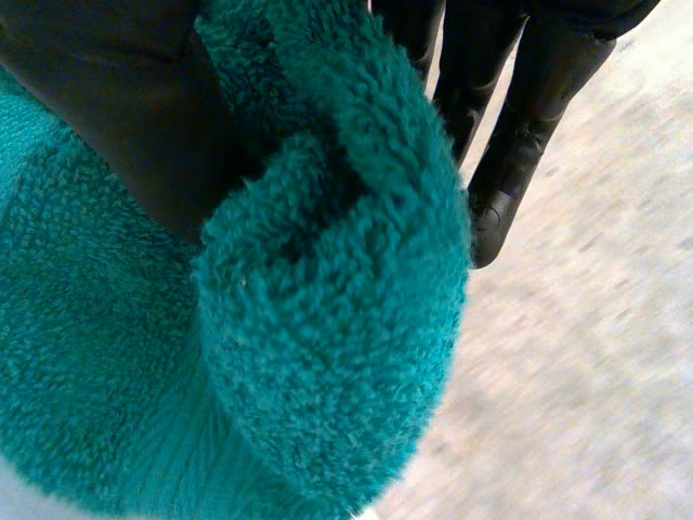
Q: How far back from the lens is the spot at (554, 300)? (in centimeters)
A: Somewhere near 46.5 cm.
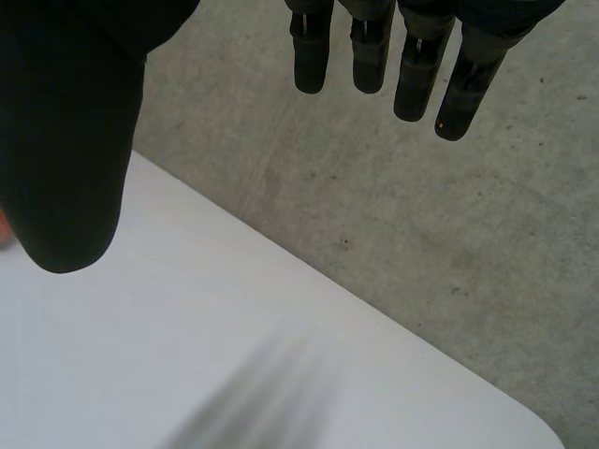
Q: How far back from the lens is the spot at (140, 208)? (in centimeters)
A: Somewhere near 58.2 cm.
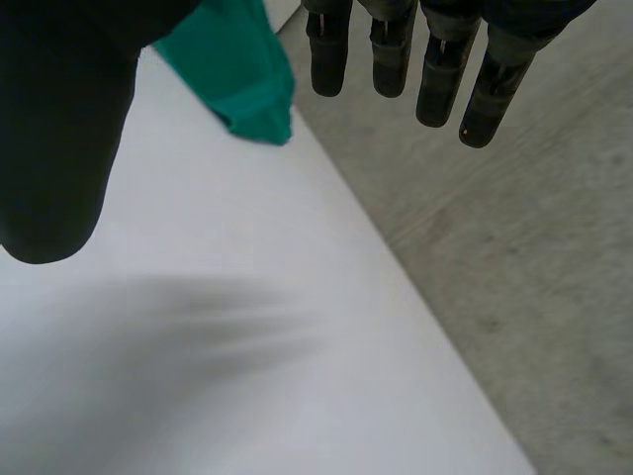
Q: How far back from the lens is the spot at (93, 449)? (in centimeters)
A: Somewhere near 17.3 cm.
